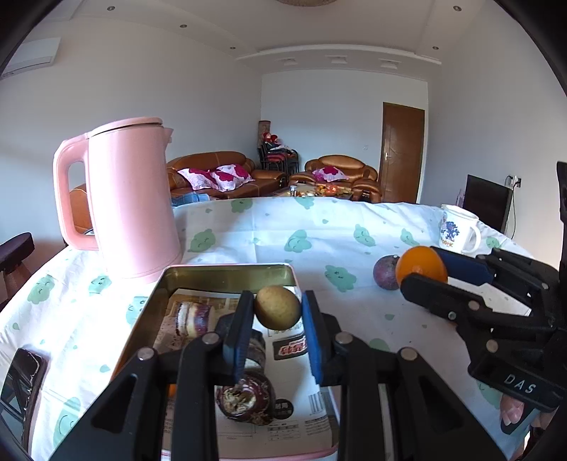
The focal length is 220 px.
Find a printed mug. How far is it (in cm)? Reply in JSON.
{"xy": [457, 223], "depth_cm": 34.9}
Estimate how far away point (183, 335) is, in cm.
17.8
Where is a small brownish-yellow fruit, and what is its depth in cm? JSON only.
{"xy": [276, 306], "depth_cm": 11.0}
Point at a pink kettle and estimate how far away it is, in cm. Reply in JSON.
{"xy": [123, 154], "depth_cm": 20.2}
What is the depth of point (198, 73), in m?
2.410
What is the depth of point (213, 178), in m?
2.521
